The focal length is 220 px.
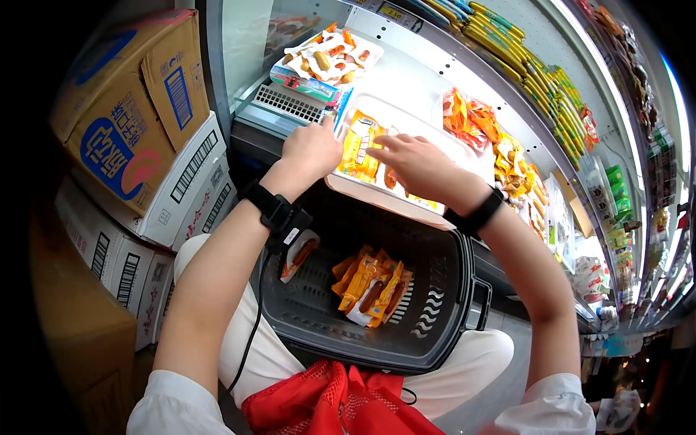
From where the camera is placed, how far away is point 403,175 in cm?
27.2

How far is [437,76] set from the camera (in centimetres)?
76.9

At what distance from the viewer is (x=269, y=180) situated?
224 millimetres

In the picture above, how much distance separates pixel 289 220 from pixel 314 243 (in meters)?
0.461

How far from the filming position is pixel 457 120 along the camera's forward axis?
566 mm

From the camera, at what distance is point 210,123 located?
29.4 centimetres

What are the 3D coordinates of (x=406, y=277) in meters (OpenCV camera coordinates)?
(0.122, 0.143, 0.707)

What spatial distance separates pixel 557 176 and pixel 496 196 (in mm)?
1173

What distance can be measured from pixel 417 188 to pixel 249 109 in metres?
0.450

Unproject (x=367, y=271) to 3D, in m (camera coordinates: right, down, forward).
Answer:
(-0.005, 0.117, 0.683)

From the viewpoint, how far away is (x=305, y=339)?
0.354 metres

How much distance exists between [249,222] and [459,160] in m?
0.480

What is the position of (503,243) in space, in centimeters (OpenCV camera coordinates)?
(14.6, 1.1, 20.9)

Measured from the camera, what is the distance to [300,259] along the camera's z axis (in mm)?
686

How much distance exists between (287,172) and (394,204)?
0.696 ft

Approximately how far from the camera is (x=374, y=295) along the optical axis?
66.9 cm

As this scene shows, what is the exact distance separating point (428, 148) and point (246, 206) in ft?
0.747

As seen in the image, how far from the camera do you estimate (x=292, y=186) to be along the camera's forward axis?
22.9 centimetres
